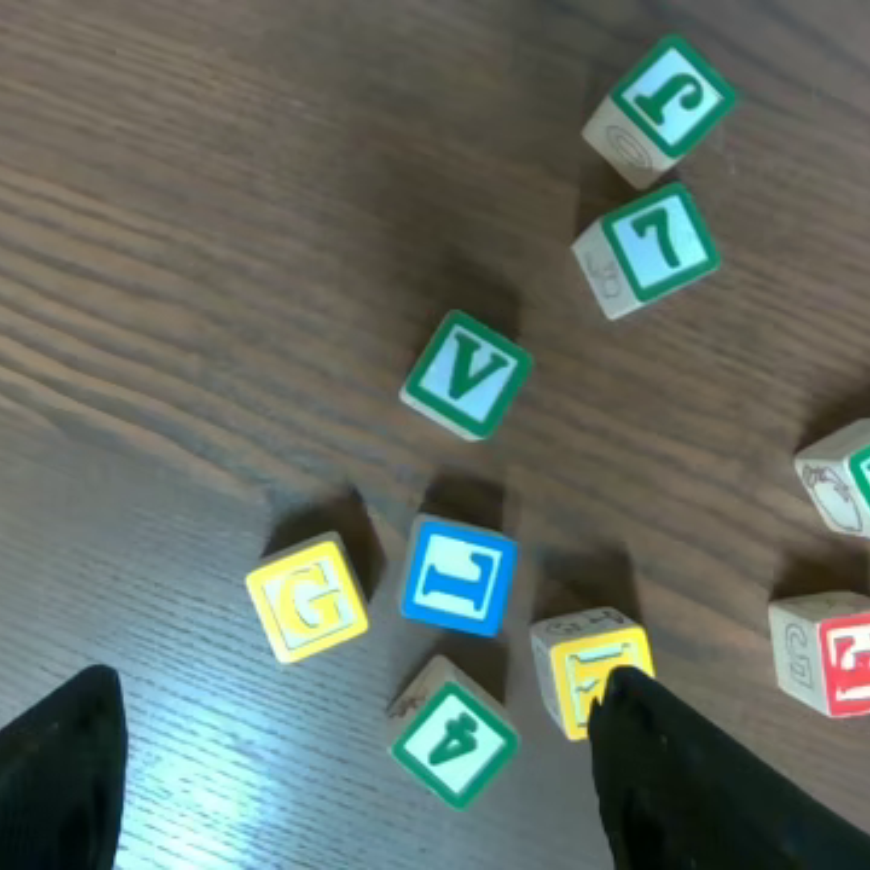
Input: To drag a cursor across this photo from the yellow block located at (303,588) to the blue block located at (457,578), which way would you move the mouse, right or left?
Output: right
Input: Were the blue block located at (457,578) swapped with the yellow block located at (303,588), would the blue block located at (457,578) move toward the left side of the frame?
Output: yes
